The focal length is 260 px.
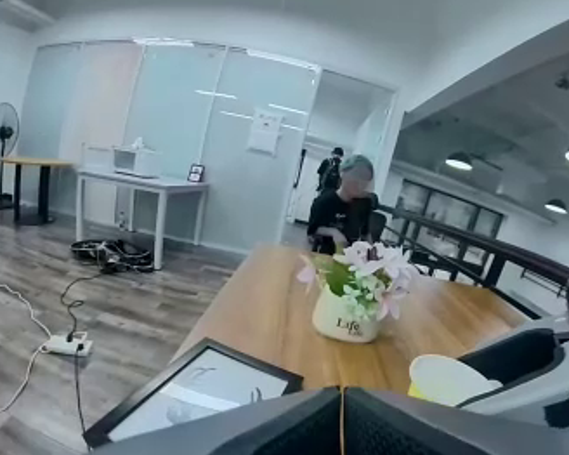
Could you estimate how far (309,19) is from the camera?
279.6 centimetres

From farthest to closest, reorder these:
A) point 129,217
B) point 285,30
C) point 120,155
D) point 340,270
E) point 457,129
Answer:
point 457,129 → point 129,217 → point 285,30 → point 120,155 → point 340,270

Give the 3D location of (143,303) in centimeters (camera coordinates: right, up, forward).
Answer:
(-103.2, -51.2, 177.8)

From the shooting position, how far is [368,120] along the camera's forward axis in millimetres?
3483

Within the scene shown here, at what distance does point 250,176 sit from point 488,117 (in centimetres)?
387.8

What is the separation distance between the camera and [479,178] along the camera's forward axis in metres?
4.40

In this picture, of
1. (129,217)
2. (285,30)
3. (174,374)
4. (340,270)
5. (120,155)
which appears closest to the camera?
(174,374)

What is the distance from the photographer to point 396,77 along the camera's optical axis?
2.83 meters

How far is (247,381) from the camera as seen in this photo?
28.9cm

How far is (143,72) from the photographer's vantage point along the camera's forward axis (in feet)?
10.03

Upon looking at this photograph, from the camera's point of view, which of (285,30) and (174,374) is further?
(285,30)

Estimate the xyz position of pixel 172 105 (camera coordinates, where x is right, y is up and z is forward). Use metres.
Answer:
(-1.396, 1.505, 3.108)

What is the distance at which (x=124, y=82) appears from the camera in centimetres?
308.5

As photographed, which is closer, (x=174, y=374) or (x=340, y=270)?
(x=174, y=374)

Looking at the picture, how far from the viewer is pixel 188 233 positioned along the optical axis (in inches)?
130.07

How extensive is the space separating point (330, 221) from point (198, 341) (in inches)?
51.91

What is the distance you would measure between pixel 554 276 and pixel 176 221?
11.666ft

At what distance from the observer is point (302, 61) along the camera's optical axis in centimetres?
291.3

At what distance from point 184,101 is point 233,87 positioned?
2.007 ft

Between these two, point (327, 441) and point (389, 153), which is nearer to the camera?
point (327, 441)

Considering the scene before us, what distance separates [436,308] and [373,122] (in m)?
3.29

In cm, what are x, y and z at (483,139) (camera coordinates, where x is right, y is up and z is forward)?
(363.1, 179.3, 399.6)

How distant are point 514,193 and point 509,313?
192.25 inches
